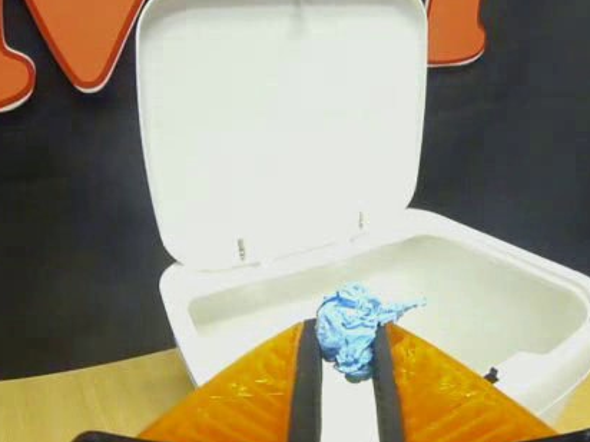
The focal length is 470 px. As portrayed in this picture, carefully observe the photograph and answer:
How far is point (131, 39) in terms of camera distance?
333 mm

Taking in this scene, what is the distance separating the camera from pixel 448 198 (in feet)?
1.948

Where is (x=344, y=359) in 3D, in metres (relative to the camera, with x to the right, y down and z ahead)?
(0.013, 0.047, 0.130)

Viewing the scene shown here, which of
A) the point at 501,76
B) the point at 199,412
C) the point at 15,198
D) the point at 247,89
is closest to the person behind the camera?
the point at 199,412

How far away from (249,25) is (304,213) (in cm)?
14.7

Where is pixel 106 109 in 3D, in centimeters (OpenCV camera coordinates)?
(-16.7, -10.2, 36.7)

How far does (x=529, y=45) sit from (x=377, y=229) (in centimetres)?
41.9

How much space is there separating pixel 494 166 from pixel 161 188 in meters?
0.502

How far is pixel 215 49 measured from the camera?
22.7 cm

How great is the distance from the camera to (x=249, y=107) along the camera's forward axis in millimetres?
256

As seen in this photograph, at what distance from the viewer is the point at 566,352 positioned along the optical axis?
0.645 feet

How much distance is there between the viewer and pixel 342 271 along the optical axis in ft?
1.072

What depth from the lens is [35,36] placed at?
29.9 centimetres

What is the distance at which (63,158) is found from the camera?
37.2cm

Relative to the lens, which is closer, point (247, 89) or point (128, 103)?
point (247, 89)

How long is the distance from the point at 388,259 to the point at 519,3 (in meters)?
0.460

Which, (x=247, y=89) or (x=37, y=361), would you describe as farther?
(x=37, y=361)

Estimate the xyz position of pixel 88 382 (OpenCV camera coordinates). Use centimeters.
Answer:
(-25.2, 23.6, 49.3)

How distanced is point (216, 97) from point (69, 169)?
0.215m

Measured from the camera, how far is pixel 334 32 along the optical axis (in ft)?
0.835

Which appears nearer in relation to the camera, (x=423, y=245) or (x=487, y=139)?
(x=423, y=245)

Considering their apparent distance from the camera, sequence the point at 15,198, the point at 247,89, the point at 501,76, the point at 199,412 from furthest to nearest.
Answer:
1. the point at 501,76
2. the point at 15,198
3. the point at 247,89
4. the point at 199,412

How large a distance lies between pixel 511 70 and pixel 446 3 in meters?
0.172
